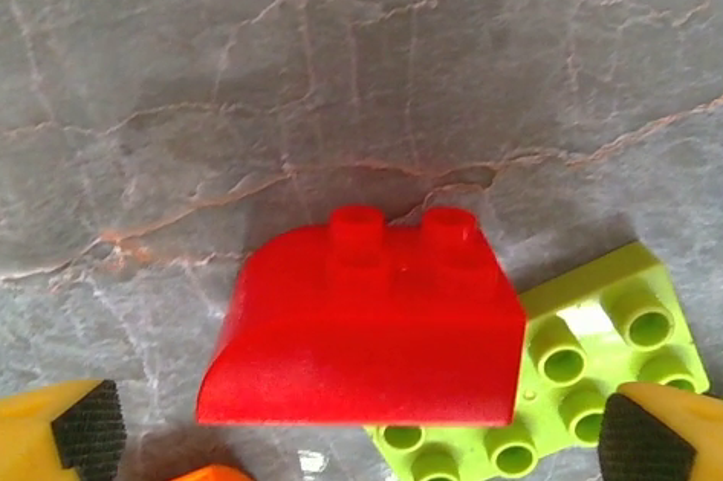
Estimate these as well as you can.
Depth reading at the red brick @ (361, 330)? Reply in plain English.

Approximately 8.5 cm.

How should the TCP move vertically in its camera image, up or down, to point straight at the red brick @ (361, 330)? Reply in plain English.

Go up to aim at the red brick @ (361, 330).

